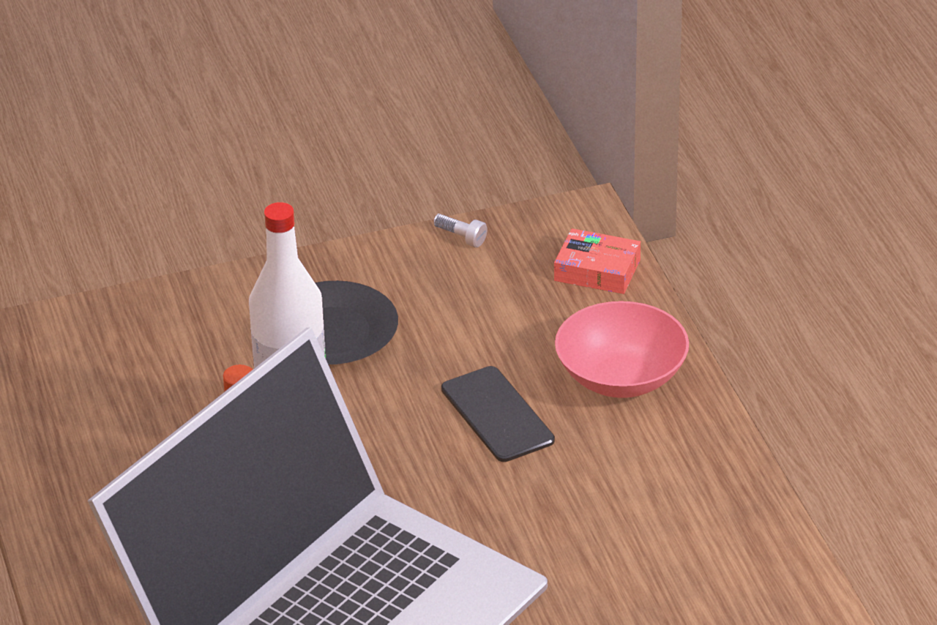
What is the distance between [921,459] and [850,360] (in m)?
0.234

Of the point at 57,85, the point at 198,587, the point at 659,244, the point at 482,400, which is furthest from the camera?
the point at 57,85

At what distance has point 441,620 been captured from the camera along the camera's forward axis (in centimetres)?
317.8

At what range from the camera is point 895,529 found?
4.358m

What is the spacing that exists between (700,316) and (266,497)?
63.90 inches

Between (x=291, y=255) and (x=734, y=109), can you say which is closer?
(x=291, y=255)

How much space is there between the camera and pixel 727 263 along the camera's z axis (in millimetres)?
4828

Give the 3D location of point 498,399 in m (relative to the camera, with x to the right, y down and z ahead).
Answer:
(0.033, 0.095, 3.448)

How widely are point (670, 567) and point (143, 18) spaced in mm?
2390

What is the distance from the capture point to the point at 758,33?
5.313 meters

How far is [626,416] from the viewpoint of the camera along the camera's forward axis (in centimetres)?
343.5

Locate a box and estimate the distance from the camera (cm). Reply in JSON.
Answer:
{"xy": [597, 260], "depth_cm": 360.4}

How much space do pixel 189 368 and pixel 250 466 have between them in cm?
34.0

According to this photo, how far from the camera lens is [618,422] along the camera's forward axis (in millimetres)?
3427

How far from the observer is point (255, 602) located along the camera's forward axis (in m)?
3.203

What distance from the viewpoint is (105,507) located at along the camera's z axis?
306.7 cm

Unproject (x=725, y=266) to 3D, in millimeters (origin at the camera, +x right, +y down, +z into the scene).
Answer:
(391, -71, 4822)

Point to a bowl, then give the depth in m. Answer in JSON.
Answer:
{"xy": [621, 347], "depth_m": 3.516}

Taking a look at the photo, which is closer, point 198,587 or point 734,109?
point 198,587
